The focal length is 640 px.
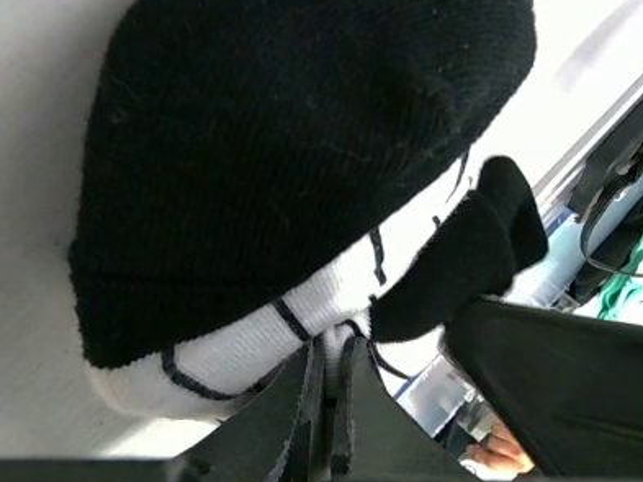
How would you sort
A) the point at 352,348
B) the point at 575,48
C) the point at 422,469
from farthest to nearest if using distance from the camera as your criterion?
1. the point at 575,48
2. the point at 352,348
3. the point at 422,469

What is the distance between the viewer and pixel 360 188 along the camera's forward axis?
0.08 metres

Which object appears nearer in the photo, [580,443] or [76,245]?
[76,245]

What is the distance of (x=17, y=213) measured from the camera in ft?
0.22

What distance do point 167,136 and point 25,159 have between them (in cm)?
1.7

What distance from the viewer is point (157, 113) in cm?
7.4

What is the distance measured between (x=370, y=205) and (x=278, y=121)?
0.053 ft

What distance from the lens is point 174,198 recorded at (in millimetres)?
80

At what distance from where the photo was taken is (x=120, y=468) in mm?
34

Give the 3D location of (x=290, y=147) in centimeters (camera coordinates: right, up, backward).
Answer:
(-0.4, 1.1, -7.9)

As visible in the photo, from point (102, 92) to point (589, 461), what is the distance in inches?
4.81

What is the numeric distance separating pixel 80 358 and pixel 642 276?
2.337ft

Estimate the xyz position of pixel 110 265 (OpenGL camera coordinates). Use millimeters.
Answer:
(-27, -3, -83)

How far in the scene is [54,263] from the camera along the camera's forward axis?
0.08 metres

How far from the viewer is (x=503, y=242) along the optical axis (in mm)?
147

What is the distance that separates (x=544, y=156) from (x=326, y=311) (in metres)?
0.14

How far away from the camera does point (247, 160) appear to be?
0.08 meters

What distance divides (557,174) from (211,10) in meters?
0.22

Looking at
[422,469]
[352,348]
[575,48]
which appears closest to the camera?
[422,469]

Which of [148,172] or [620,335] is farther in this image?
[620,335]

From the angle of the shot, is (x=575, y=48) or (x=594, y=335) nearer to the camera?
(x=594, y=335)

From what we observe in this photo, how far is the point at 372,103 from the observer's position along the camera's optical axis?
0.08 m

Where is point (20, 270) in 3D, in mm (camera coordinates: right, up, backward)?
(-34, -3, -74)
